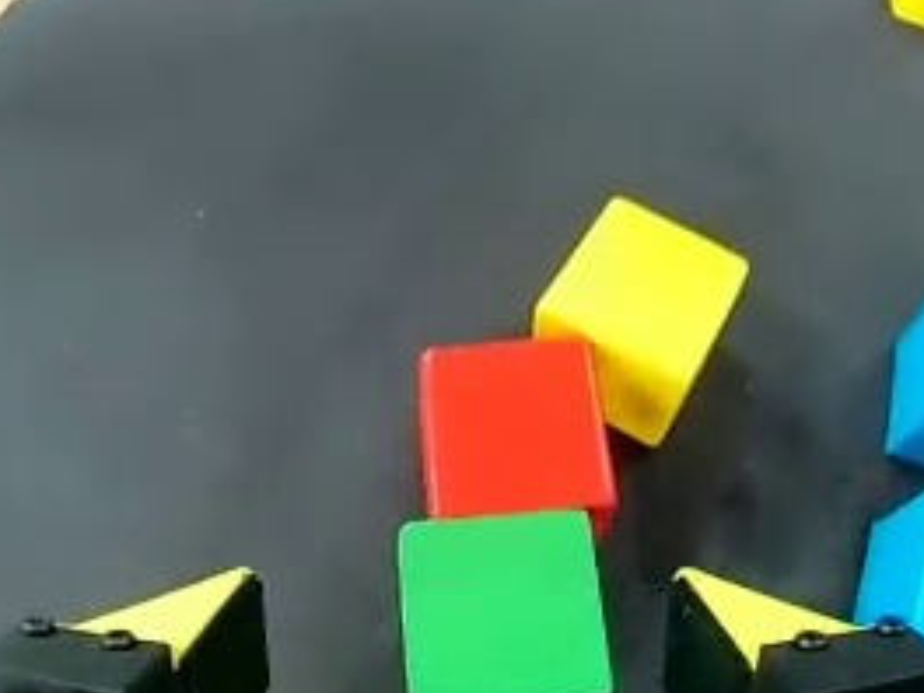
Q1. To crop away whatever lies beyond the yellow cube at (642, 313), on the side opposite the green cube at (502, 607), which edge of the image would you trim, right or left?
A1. right

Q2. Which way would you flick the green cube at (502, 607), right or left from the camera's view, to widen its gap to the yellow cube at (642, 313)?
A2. left

